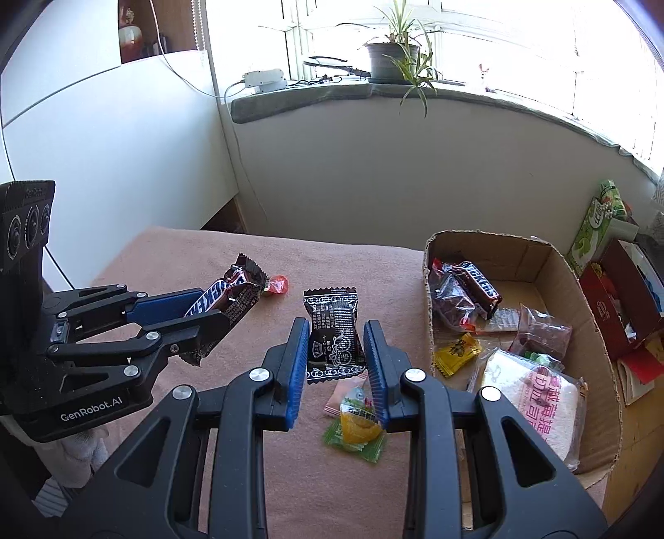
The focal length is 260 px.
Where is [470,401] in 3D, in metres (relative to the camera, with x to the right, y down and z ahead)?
(0.045, 0.046, 0.066)

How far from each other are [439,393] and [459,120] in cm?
64.7

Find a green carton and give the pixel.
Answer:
[597,232]

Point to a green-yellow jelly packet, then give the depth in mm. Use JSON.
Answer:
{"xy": [356, 430], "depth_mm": 159}

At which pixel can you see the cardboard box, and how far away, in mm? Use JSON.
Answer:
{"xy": [427, 286], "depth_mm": 197}

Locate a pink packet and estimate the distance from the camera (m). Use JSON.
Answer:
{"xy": [338, 396], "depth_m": 0.193}

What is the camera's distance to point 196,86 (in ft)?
1.706

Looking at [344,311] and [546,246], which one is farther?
[546,246]

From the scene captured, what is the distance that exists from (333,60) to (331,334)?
48.28 inches

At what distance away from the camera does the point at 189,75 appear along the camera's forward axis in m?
0.477

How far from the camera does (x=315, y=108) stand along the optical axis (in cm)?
58.3

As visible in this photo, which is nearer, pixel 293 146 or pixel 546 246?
pixel 546 246

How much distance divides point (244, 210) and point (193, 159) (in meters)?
0.298

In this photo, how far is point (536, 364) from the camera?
14.5cm

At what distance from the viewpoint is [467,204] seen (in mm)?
643

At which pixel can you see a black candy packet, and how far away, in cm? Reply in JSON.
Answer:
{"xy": [334, 336], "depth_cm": 11.6}

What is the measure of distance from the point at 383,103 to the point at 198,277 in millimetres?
555

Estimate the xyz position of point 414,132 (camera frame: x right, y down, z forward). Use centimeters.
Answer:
(20.4, -32.4, 56.1)

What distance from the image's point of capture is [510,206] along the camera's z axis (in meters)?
0.602

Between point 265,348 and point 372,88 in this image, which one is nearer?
point 265,348

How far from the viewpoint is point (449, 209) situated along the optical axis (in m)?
0.670

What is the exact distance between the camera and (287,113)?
0.607m
